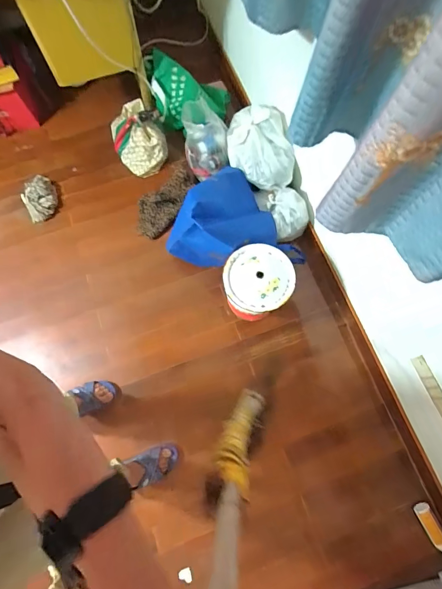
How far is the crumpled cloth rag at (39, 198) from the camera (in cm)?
118.4
